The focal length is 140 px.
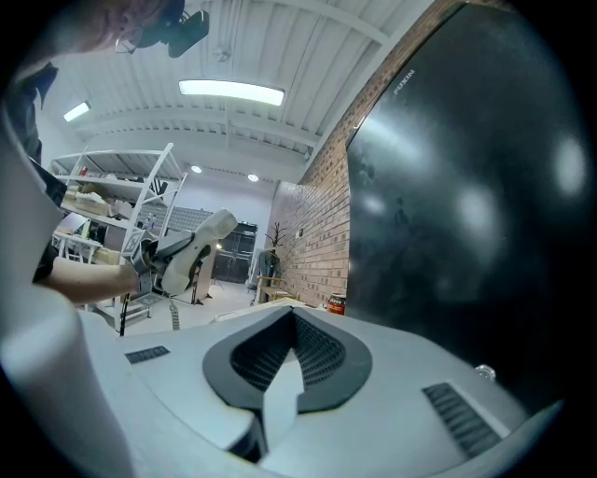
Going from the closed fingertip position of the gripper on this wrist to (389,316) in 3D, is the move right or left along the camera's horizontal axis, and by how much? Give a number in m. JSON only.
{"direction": "right", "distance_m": 0.111}

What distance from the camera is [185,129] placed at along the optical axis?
1738 mm

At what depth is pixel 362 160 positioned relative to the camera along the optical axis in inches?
9.28

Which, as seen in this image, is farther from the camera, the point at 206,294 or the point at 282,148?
the point at 206,294

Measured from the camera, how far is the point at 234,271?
574.8 centimetres

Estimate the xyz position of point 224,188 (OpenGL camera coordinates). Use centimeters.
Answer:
(-306.6, 207.6, -535.7)

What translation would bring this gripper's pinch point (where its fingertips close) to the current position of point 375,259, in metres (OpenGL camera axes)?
(0.112, 0.024, -0.067)

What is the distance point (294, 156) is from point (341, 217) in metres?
1.803

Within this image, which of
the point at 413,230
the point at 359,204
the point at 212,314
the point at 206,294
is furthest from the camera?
the point at 206,294

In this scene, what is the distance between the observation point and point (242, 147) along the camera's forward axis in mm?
2001

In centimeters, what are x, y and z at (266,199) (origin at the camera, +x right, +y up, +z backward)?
(-132.6, 163.0, -581.6)

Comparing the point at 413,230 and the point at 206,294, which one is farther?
the point at 206,294

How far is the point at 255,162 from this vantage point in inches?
84.44

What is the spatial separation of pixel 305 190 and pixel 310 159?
1.884 ft

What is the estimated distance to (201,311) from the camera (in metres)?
1.964

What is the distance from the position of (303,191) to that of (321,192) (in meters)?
0.704

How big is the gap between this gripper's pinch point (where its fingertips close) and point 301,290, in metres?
1.376

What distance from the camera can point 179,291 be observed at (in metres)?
0.215

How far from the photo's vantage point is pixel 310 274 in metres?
1.289

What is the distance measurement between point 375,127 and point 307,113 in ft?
6.754

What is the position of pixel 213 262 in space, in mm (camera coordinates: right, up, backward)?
(-2131, -639, -3232)

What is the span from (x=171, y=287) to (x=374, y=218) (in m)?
0.362

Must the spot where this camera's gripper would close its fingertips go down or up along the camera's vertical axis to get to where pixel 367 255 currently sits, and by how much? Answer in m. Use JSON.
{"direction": "up", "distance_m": 0.027}

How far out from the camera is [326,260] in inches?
42.17

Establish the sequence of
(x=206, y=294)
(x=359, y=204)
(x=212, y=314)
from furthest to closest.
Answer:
(x=206, y=294)
(x=212, y=314)
(x=359, y=204)

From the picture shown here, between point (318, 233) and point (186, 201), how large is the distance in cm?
613.2

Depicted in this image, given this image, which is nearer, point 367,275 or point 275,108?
point 367,275
